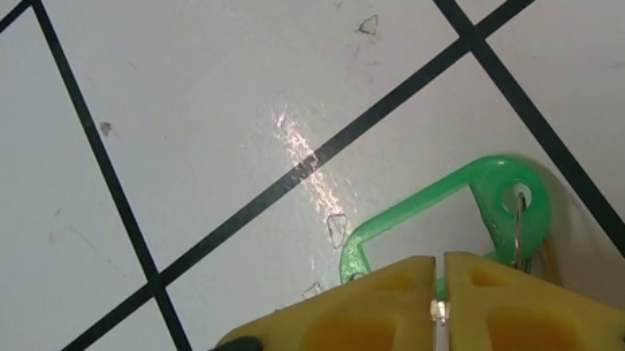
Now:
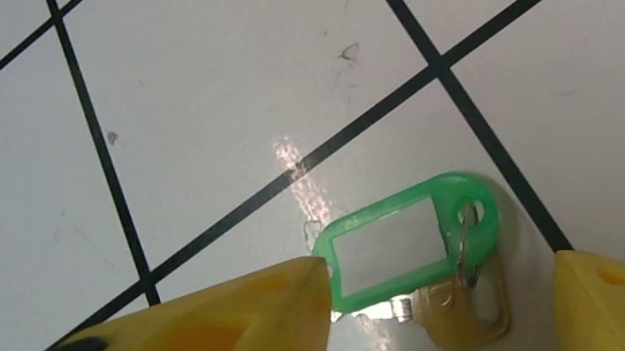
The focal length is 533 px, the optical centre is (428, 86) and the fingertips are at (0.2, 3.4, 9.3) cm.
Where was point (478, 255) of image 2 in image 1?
[530, 247]
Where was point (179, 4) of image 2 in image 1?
out of view
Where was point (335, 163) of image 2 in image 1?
[358, 150]
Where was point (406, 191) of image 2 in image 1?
[443, 179]
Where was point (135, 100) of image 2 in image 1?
[128, 86]
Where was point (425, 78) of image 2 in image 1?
[456, 52]
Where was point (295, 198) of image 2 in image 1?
[315, 190]
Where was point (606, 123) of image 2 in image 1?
out of view
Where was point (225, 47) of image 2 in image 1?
[225, 24]
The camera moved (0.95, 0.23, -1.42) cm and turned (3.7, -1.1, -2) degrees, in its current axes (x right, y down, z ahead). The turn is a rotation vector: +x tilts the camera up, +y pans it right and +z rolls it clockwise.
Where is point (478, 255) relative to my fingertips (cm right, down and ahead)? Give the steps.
Match in image 1: (530, 247)
Lens distortion: small
Corrected for the turn = (530, 247) rotated by (-3.7, 1.1, 2) degrees = (537, 290)
Parallax in x = 537 - 478 = 59 px
Pixels from centre = 537 - 428 = 109 px
Depth = (focal length * move right - pixels from centre * move ahead) / parallax = (533 * 0.95 - 109 * (-1.42)) / 59 = (506.35 - (-154.78)) / 59 = 661.13 / 59 = 11.2 cm
Right of the camera = (x - centre x) * depth / focal length = (478 - 428) * 11.2 / 533 = 1.1 cm
Down from the camera = (y - centre y) * depth / focal length = (255 - 86) * 11.2 / 533 = 3.6 cm
Offset = (right, down, depth) - fingertips = (1.1, 3.6, 11.2) - (0.2, 3.4, 9.3) = (0.9, 0.2, 1.9) cm
Is that point where the fingertips would close? no
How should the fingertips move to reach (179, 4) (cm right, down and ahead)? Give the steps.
Match in image 1: out of view, so can't triangulate
Depth ≈ 16.5 cm
Right of the camera = (x - centre x) * depth / focal length = (179 - 428) * 16.5 / 533 = -7.7 cm
Down from the camera = (y - centre y) * depth / focal length = (4 - 86) * 16.5 / 533 = -2.5 cm
Offset = (right, down, depth) - fingertips = (-7.7, -2.5, 16.5) - (0.2, 3.4, 9.3) = (-7.9, -5.9, 7.2) cm
Is that point where the fingertips would close? no
